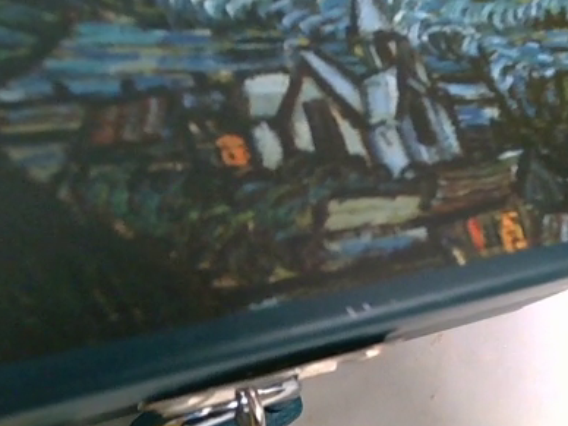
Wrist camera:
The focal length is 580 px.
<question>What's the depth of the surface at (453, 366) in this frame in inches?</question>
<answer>4.8 inches.</answer>
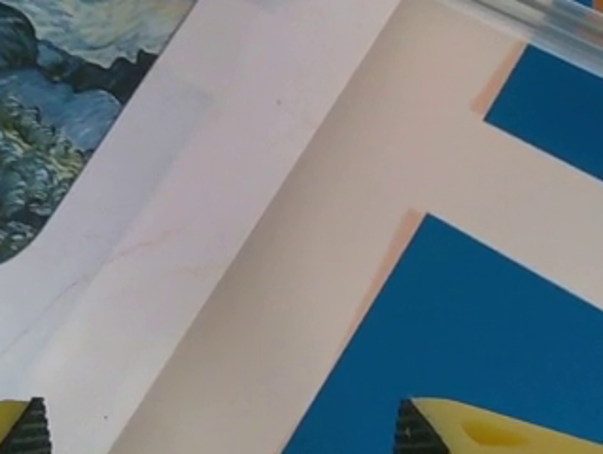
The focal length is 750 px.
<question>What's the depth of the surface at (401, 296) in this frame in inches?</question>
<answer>28.8 inches.</answer>
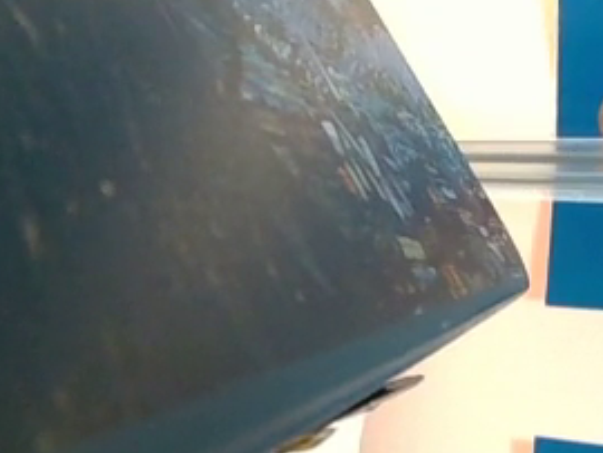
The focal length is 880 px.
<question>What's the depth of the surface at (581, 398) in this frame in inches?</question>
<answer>28.9 inches.</answer>
